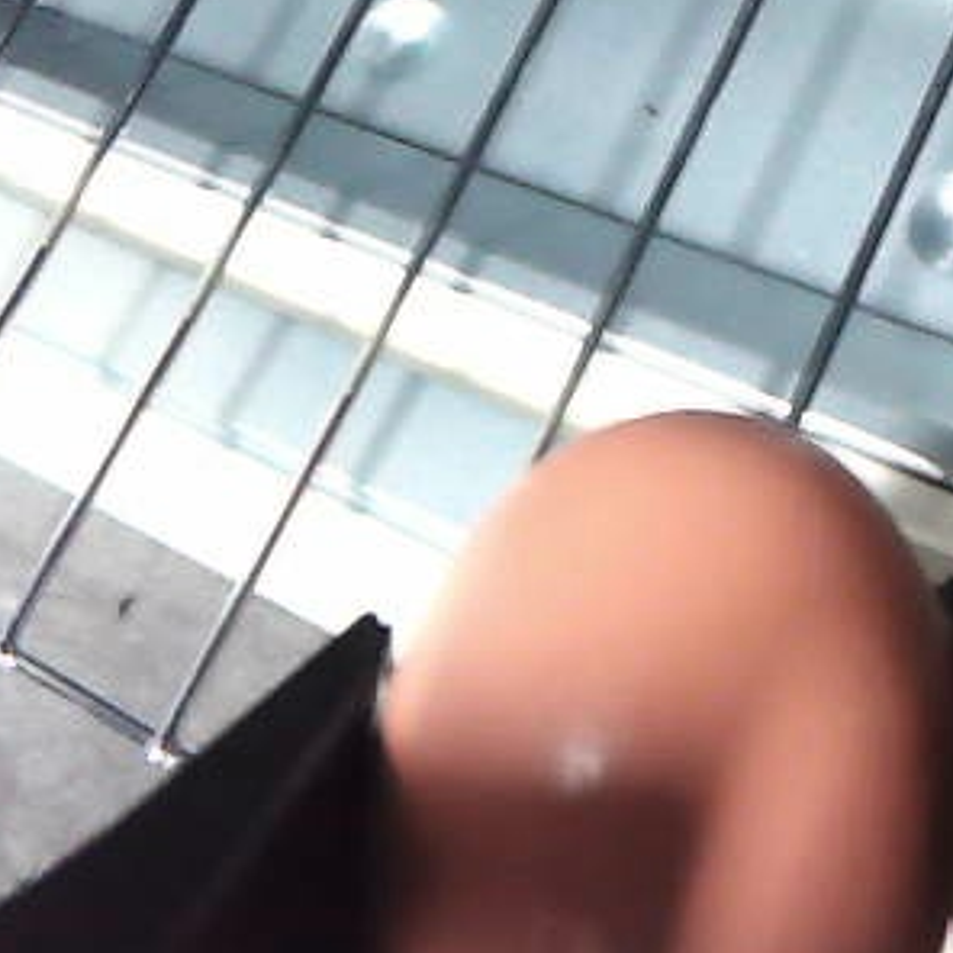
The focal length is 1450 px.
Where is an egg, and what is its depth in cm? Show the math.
Location: (668, 722)
Opposite edges: (384, 737), (951, 737)
Span in the image = 951 - 384 = 567 px
Physical span: about 3.6 cm
Distance = focal length * physical span / span in the image = 1450 * 3.6 / 567 = 9.2 cm
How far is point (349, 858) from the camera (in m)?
0.097
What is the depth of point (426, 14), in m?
0.246
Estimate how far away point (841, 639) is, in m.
0.091
